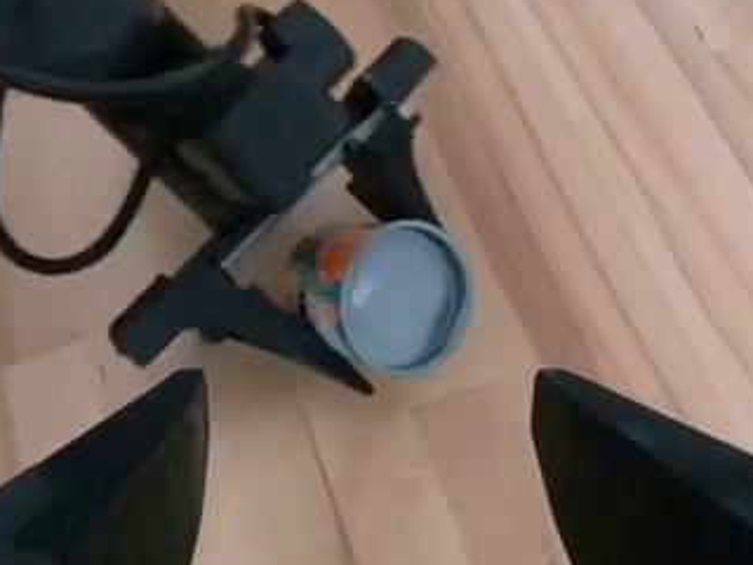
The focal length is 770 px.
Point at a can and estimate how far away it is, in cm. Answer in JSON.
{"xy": [387, 281], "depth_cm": 31.1}
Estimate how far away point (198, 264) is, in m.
0.304
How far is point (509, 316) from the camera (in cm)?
37.5
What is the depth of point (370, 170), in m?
0.334
